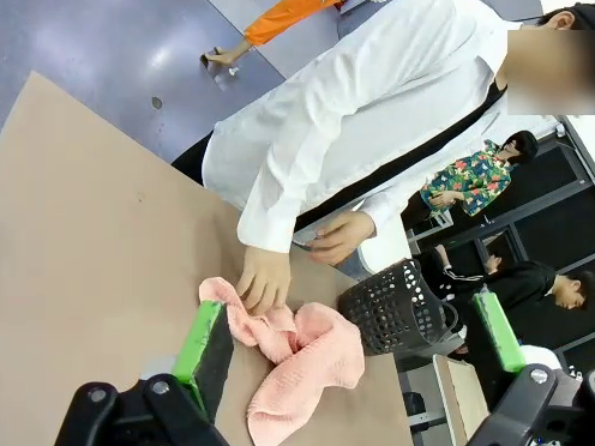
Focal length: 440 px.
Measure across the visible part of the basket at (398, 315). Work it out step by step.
Physical size ≈ 21.9 cm
Opposite edges: (372, 276), (417, 349)
Size in the image = √((417 - 372)² + (349 - 276)²) = 86 px
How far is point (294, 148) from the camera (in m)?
0.72
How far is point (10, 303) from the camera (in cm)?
36.7
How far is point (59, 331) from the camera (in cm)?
41.4
